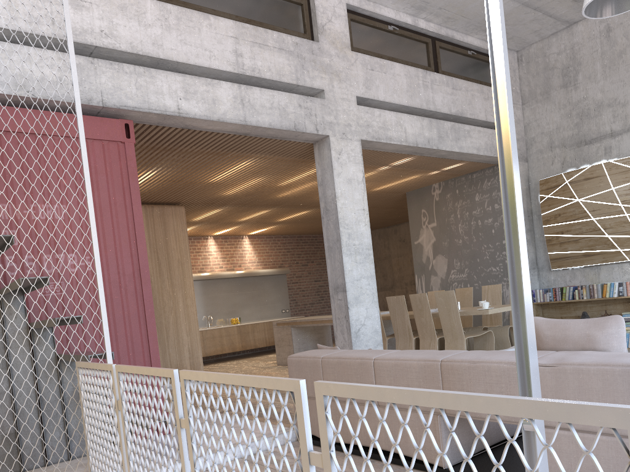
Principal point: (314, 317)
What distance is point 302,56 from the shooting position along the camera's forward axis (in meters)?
6.44

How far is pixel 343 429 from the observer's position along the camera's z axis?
433cm

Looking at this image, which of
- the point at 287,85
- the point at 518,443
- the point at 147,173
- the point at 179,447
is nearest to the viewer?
the point at 179,447

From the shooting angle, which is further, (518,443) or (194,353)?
(194,353)

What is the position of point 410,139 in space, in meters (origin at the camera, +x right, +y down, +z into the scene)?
(1.34, -2.48, 7.54)

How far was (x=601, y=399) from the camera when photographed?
8.78 ft

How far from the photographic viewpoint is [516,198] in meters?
2.23

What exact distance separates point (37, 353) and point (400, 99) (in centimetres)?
563

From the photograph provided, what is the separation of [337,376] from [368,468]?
2.52ft

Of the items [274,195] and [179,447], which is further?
[274,195]

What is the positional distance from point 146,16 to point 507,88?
173 inches

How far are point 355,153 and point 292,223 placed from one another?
22.4 ft

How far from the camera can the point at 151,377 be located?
105 inches

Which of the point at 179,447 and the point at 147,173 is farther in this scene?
the point at 147,173

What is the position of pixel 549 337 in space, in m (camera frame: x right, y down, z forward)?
(1.40, 0.12, 3.21)

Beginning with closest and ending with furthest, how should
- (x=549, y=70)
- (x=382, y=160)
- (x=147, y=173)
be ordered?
(x=147, y=173) < (x=382, y=160) < (x=549, y=70)

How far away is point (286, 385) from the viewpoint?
5.64 feet

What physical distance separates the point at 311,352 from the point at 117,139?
277 cm

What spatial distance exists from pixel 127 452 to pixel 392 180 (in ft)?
25.8

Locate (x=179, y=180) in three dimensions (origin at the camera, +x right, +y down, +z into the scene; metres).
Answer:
(-2.03, -2.04, 8.07)

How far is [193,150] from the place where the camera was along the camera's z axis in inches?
263

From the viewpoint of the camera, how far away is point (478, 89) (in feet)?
28.1

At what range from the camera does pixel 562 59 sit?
8.69m
